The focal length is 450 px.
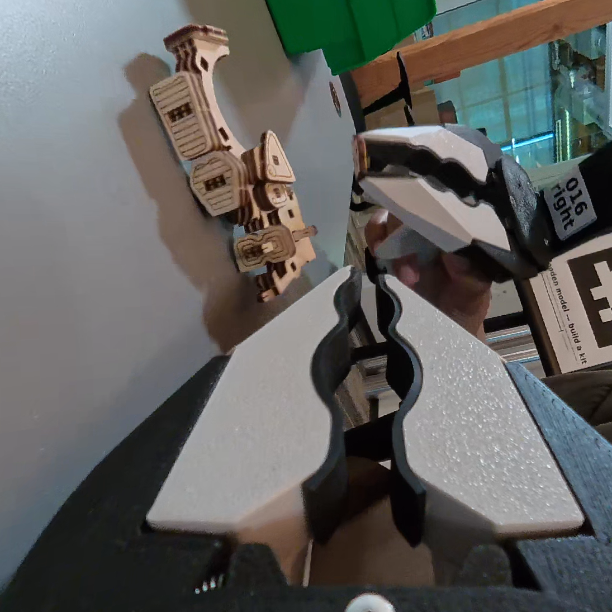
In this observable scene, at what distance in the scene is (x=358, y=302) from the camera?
0.388ft

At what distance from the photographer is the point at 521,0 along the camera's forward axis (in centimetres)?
463.1

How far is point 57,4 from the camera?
12.5 centimetres

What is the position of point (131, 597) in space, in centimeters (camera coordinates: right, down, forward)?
(-2.1, 3.7, 6.0)

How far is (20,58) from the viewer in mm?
110

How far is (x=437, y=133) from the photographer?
0.224 meters

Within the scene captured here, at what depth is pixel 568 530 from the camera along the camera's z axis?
0.188ft

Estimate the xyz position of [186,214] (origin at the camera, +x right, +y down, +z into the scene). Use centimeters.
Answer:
(-3.5, -2.9, 15.5)

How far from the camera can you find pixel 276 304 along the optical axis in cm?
20.4

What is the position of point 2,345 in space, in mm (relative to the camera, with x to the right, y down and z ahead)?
(-51, 7, 90)

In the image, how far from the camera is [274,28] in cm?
30.6

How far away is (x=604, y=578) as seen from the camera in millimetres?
51
